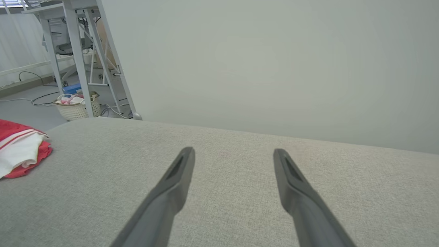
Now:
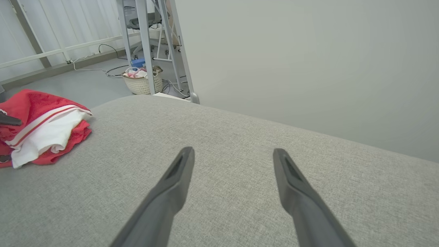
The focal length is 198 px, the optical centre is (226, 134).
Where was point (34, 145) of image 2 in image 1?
[6, 162]
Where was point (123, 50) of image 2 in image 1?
[49, 77]
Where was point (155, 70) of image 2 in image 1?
[91, 95]
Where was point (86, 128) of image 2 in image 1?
[48, 147]
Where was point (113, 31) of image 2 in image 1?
[36, 58]
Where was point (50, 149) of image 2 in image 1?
[22, 164]
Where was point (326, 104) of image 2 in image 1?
[239, 111]
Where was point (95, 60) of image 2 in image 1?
[15, 89]
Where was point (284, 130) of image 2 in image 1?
[206, 129]
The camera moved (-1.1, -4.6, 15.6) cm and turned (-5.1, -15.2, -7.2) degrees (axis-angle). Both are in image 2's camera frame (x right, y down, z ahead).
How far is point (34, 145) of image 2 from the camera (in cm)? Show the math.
Same point in image 1: (6, 162)
Lens distortion: too large to triangulate
Depth by eye ≈ 30.4 cm
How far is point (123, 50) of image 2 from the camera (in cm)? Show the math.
Same point in image 1: (49, 77)
Lens distortion: too large to triangulate
Depth by eye ≈ 268.8 cm
